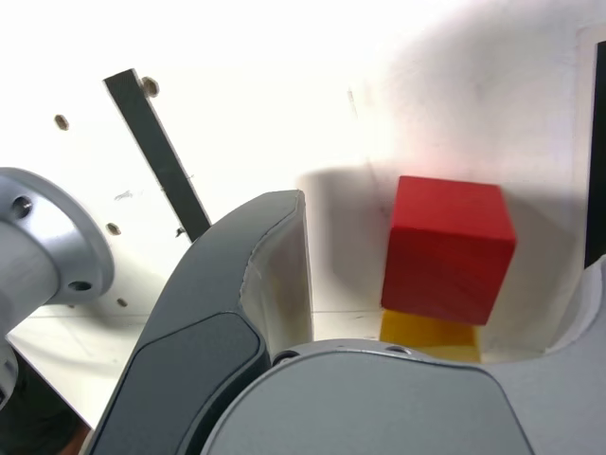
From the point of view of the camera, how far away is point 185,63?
15.7cm

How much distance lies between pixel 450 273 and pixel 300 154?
8.0cm

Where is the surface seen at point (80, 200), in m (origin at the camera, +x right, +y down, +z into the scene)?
(-0.134, -0.017, 0.223)

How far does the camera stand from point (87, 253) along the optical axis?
230 mm

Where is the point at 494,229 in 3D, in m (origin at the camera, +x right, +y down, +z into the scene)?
(0.064, 0.001, 0.121)

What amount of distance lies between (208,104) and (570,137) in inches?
5.65

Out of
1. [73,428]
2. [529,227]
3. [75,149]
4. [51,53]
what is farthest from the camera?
[73,428]

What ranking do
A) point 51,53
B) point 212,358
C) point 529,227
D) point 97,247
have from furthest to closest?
point 97,247
point 51,53
point 529,227
point 212,358

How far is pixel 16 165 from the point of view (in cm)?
22.2

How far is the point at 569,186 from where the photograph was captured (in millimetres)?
140

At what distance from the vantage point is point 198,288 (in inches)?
3.23

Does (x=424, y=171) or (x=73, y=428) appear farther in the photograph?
(x=73, y=428)

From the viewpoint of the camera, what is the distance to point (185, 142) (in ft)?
0.587

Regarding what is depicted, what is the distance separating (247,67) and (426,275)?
10.7 centimetres

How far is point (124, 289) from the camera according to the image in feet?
0.853

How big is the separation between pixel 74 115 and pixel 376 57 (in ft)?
0.507

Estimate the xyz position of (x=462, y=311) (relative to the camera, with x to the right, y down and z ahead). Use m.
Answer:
(0.058, 0.030, 0.132)

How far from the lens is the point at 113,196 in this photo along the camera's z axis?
0.213 m

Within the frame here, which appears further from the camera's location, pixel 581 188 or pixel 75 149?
pixel 75 149

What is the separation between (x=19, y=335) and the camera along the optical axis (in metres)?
0.350

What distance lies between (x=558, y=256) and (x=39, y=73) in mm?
257

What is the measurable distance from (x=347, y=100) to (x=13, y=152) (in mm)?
201

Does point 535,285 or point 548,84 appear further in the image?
point 535,285
